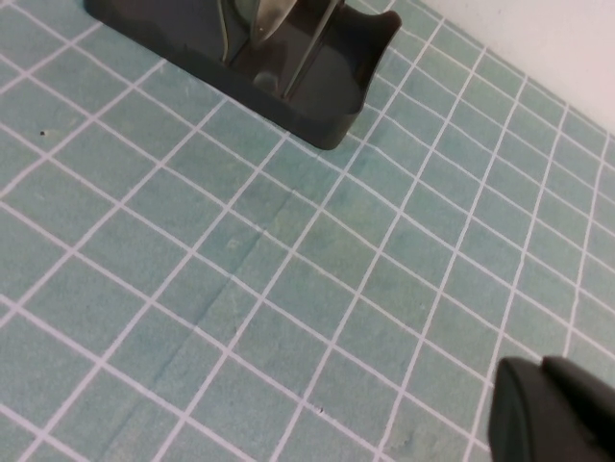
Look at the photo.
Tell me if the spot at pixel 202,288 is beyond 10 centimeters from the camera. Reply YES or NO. YES
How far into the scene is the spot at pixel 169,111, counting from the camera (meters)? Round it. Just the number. 0.37
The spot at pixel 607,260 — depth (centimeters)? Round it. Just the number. 46
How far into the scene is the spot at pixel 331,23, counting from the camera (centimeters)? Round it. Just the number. 47
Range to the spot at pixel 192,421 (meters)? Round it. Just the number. 0.28
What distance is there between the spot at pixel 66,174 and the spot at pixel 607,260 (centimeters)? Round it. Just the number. 40
